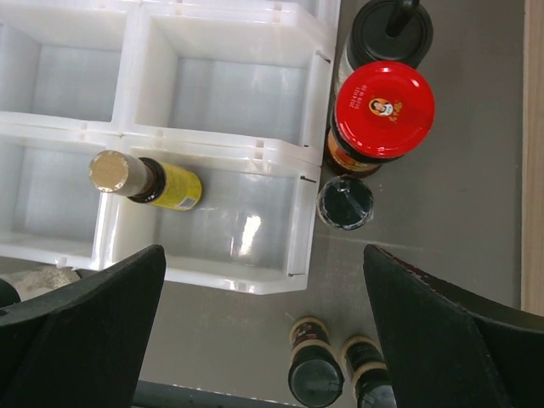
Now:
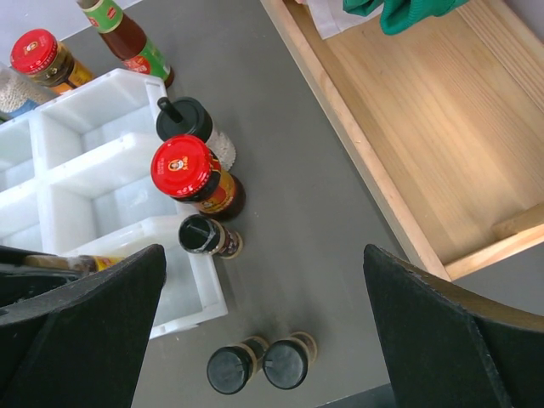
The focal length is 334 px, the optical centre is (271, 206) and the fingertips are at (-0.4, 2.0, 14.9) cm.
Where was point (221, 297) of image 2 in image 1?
[307, 269]
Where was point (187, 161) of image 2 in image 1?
[399, 111]
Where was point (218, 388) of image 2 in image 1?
[299, 396]
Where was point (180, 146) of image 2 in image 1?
[400, 83]
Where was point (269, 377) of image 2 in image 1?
out of view
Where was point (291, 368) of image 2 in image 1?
out of view
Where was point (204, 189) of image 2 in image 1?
[393, 158]
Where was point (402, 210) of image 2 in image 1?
out of view
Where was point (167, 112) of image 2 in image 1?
[397, 14]
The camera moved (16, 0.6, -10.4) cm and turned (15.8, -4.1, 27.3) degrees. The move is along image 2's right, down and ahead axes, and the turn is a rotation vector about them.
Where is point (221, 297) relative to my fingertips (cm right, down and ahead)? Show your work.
Match in image 1: (307, 269)
Lens distortion: small
Corrected for the turn = (307, 269) rotated by (-15.8, 4.1, -27.3) degrees = (385, 337)
Shift in x = 385 − 221 = 164 px
Pixels from centre = 385 − 271 = 114 px
Depth = (focal length × move right − pixels from centre × move ahead) / shift = (334 × 16 − 114 × (-10.4)) / 164 = (5344 − (-1185.6)) / 164 = 6529.6 / 164 = 39.8 cm
Right of the camera = (x − centre x) × depth / focal length = (221 − 271) × 39.8 / 334 = -6.0 cm
Down from the camera = (y − centre y) × depth / focal length = (297 − 206) × 39.8 / 334 = 10.8 cm
Offset = (right, down, depth) − fingertips = (-6.0, 10.8, 39.8) − (-0.4, 2.0, 14.9) = (-5.6, 8.8, 24.9) cm
Would closing now pinch that exact spot? no
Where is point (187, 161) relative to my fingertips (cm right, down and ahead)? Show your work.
Match in image 1: (399, 111)
Lens distortion: small
Corrected for the turn = (399, 111) rotated by (-15.8, 4.1, -27.3) degrees = (382, 150)
Shift in x = 382 − 187 = 195 px
Pixels from centre = 382 − 271 = 111 px
Depth = (focal length × move right − pixels from centre × move ahead) / shift = (334 × 16 − 111 × (-10.4)) / 195 = (5344 − (-1154.4)) / 195 = 6498.4 / 195 = 33.3 cm
Right of the camera = (x − centre x) × depth / focal length = (187 − 271) × 33.3 / 334 = -8.4 cm
Down from the camera = (y − centre y) × depth / focal length = (161 − 206) × 33.3 / 334 = -4.5 cm
Offset = (right, down, depth) − fingertips = (-8.4, -4.5, 33.3) − (-0.4, 2.0, 14.9) = (-8.0, -6.5, 18.4) cm
Would closing now pinch that exact spot? no
